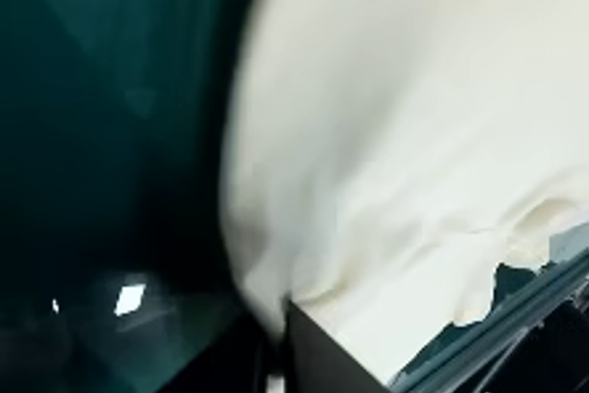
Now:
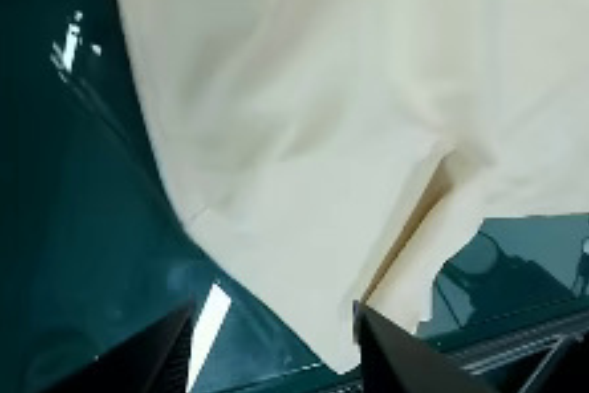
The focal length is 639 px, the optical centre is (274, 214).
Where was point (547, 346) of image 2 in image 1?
[515, 339]
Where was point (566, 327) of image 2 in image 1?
[532, 320]
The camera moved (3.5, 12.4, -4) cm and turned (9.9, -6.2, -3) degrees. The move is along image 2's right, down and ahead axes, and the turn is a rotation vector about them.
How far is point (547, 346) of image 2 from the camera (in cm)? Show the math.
Same point in image 1: (515, 339)
Lens distortion: small
Without the rotation = (515, 339) rotated by (-9.9, 6.2, 3) degrees = (603, 485)
Shift in y = 485 - 346 = 139 px
Pixels from centre = 485 - 214 = 271 px
Depth = (focal length × move down - pixels from centre × move ahead) / shift = (639 × 12.4 - 271 × (-4)) / 139 = (7923.6 - (-1084)) / 139 = 9007.6 / 139 = 64.8 cm
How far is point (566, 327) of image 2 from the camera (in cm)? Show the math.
Same point in image 1: (532, 320)
Lens distortion: small
Without the rotation = (532, 320) rotated by (-9.9, 6.2, 3) degrees = (622, 464)
Shift in y = 464 - 327 = 137 px
Pixels from centre = 464 - 214 = 250 px
Depth = (focal length × move down - pixels from centre × move ahead) / shift = (639 × 12.4 - 250 × (-4)) / 137 = (7923.6 - (-1000)) / 137 = 8923.6 / 137 = 65.1 cm
